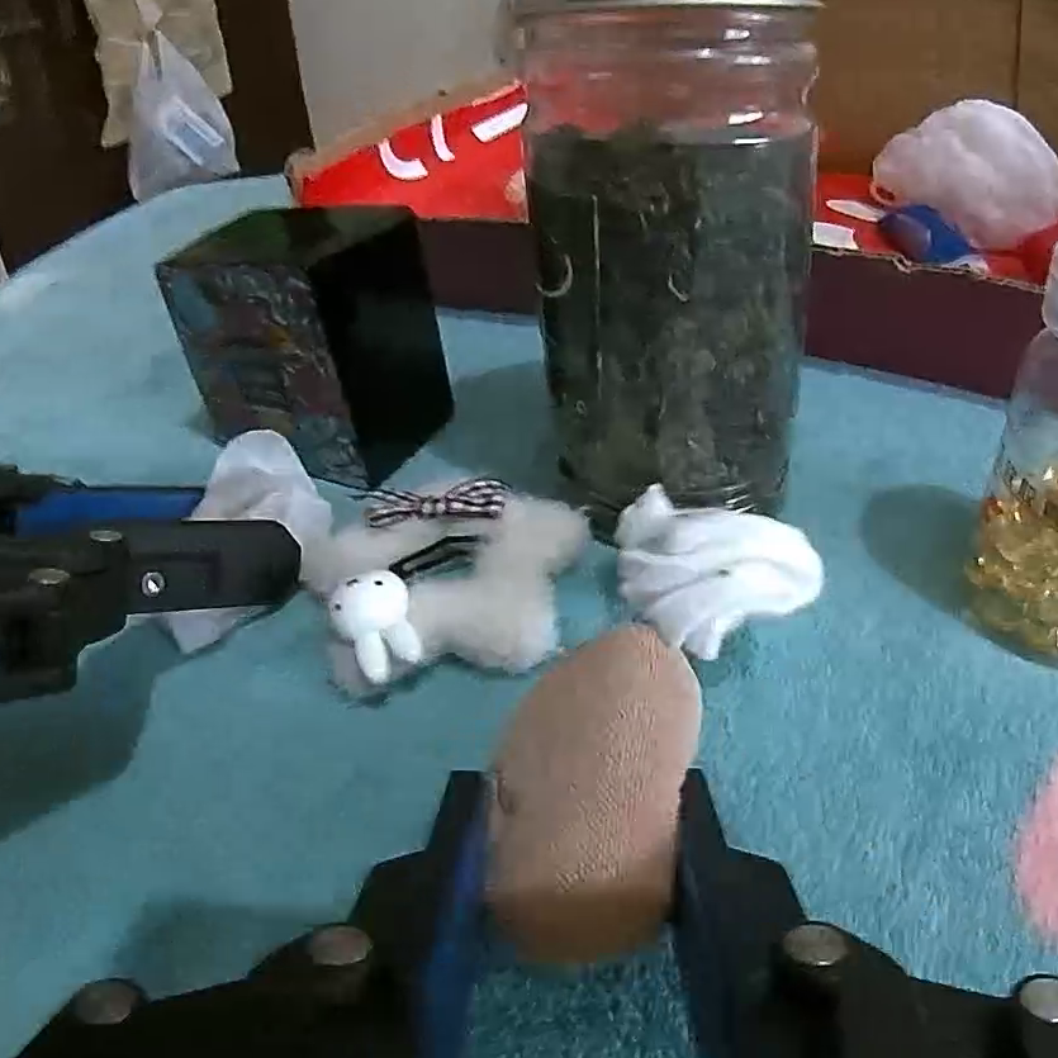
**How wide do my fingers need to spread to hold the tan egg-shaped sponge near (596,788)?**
2.8 centimetres

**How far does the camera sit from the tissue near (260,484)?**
17.7 centimetres

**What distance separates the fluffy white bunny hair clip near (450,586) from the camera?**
15.5 centimetres

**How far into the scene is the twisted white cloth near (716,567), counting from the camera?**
13.5 centimetres

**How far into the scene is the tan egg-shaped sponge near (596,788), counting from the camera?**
10.6 centimetres

